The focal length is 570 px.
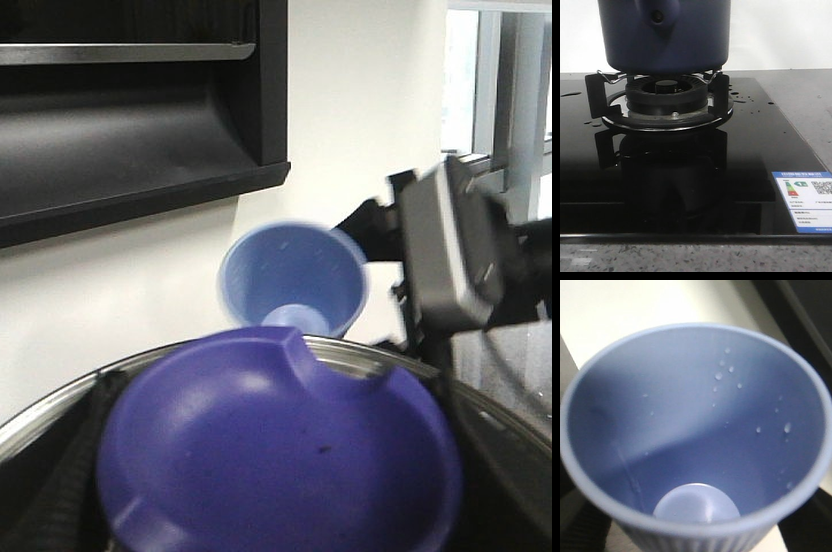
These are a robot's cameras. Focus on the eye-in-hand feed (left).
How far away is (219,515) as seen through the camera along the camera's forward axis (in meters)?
0.080

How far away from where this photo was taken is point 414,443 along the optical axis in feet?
0.278

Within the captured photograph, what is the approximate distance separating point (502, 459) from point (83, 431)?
0.057 m

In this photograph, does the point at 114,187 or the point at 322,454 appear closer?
the point at 322,454

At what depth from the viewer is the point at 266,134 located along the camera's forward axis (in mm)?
511

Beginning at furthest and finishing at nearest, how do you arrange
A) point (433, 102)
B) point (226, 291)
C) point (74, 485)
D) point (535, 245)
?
point (433, 102)
point (226, 291)
point (535, 245)
point (74, 485)

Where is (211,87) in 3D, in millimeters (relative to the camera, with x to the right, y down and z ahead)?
(-60, -173, 517)

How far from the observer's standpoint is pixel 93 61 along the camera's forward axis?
0.396 m

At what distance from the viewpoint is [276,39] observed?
0.485m

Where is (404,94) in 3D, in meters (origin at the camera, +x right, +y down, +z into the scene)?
(0.169, -0.239, 0.740)

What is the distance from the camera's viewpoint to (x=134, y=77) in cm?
46.8

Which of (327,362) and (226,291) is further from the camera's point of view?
(226,291)

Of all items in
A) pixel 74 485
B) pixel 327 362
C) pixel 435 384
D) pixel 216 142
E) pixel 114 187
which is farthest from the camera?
pixel 216 142

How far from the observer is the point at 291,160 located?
2.082 ft

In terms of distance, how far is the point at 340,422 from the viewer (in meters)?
0.090

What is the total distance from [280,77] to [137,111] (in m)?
0.129

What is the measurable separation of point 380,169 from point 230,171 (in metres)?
0.304

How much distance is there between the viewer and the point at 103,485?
3.08 inches

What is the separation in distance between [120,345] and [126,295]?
4.9 centimetres

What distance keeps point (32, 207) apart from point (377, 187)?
0.480 meters

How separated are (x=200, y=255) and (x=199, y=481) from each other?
1.654 ft

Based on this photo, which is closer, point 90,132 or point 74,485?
point 74,485

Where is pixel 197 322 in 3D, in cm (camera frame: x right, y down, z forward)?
(-8.3, 4.9, 59.7)
